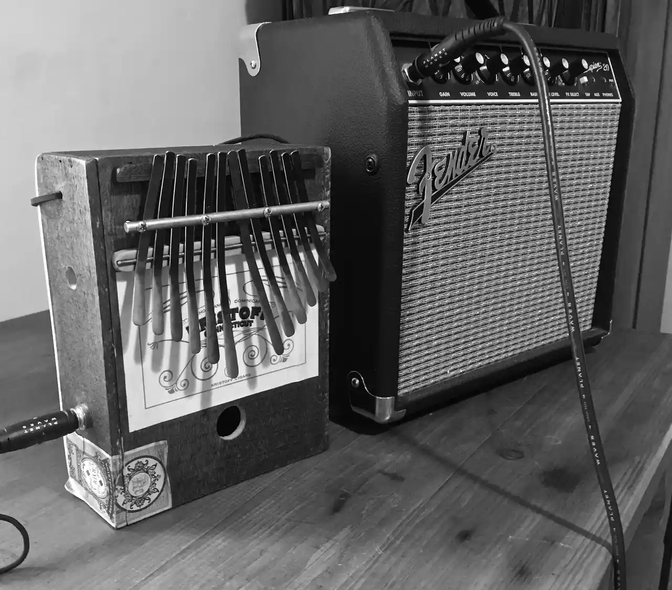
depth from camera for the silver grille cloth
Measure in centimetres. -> 95.4
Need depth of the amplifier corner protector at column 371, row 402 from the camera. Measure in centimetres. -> 89.8
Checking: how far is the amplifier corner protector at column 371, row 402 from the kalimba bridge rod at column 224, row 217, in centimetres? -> 23.4
